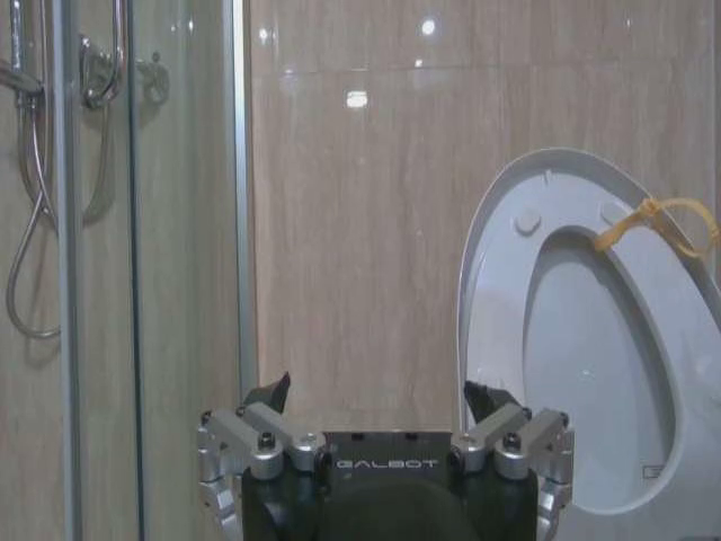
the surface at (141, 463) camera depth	0.509 m.
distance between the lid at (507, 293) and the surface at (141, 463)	0.551 m.
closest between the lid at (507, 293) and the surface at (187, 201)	The lid at (507, 293).
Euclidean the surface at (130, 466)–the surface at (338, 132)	0.628 m.
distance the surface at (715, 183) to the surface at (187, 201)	1.126 m.
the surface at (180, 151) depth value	0.638 m.
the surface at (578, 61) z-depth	0.828 m.
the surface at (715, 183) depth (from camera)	0.818 m.
